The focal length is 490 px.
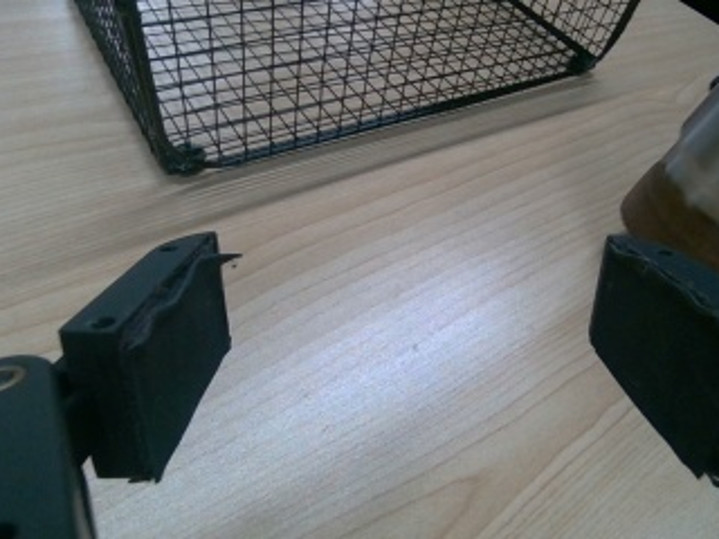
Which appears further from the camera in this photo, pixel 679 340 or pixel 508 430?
pixel 508 430

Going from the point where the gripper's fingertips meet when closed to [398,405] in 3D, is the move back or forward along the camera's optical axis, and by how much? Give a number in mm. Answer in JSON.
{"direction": "forward", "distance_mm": 77}

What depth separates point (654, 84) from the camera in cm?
36.9

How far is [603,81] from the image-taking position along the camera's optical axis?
14.05 inches

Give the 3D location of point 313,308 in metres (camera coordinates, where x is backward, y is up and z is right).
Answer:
(-0.205, -0.016, -0.019)

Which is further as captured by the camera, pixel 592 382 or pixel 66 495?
pixel 592 382

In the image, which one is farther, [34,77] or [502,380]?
[34,77]

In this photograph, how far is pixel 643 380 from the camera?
0.272 ft

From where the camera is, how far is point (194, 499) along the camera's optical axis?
156 mm

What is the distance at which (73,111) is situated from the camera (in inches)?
9.94

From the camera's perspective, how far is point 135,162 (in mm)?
238

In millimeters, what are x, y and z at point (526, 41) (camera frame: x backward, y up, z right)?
(-372, 177, 130)

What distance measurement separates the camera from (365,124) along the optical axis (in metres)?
0.275

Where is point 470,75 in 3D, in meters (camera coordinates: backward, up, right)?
(-0.331, 0.134, 0.077)

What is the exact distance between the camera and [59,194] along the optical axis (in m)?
0.220

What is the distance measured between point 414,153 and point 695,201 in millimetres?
138

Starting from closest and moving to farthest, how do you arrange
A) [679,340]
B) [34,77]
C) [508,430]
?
[679,340]
[508,430]
[34,77]

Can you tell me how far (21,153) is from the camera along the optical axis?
0.231 m

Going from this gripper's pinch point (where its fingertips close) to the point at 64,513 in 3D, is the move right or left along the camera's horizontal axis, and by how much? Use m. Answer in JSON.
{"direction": "left", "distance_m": 0.039}

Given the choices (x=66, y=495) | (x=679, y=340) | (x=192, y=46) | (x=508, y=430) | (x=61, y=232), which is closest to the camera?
(x=66, y=495)

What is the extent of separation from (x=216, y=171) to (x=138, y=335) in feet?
0.591

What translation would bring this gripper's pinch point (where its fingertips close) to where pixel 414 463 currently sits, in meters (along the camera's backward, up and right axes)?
(-0.065, -0.074, 0.010)

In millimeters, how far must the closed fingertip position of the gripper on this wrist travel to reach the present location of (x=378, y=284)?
110

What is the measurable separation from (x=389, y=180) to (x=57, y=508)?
0.224 m

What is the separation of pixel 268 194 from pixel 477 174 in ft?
0.381

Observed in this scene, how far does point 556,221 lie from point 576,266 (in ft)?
0.099

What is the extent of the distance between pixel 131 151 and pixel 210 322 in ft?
0.573
